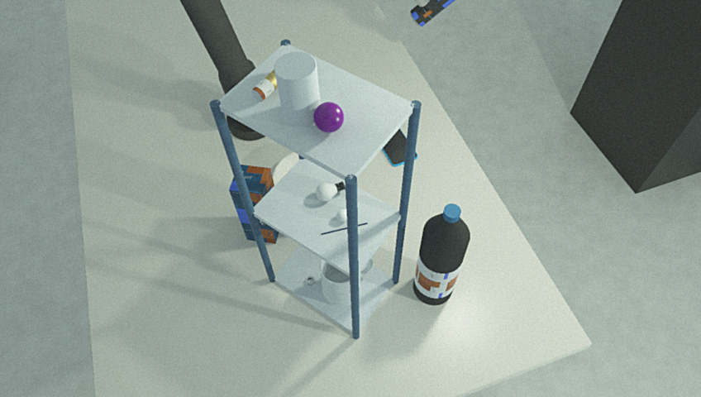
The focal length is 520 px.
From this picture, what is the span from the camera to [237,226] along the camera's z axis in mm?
1264

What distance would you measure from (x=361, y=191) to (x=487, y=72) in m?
2.009

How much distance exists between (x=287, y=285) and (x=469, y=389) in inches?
17.23

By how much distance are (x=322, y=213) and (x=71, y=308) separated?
5.125ft

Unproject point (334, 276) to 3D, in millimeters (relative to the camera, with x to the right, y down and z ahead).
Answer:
(-36, 174, 1167)

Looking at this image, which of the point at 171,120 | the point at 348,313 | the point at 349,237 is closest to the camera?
the point at 349,237

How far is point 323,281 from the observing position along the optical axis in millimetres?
1067

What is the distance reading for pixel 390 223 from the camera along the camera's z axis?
36.51 inches

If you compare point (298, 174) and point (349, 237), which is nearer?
point (349, 237)

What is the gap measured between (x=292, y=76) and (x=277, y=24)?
115.4 centimetres

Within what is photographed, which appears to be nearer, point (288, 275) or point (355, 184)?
point (355, 184)

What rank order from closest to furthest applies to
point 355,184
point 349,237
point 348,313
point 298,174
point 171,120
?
point 355,184, point 349,237, point 298,174, point 348,313, point 171,120

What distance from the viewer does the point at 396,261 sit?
3.549ft

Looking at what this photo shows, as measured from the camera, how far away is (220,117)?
0.737 meters

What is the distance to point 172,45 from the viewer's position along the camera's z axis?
5.396ft

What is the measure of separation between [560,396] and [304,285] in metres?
1.171

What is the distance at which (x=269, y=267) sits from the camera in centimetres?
112.0

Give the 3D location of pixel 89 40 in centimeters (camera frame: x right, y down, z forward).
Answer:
(-82.9, -50.3, 166.6)

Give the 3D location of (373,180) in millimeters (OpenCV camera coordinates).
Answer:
(58, -45, 1332)

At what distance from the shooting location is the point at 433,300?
111.8 centimetres

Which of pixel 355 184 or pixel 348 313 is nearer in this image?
pixel 355 184

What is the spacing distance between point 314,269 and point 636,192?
68.02 inches

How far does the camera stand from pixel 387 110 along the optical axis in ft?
2.328
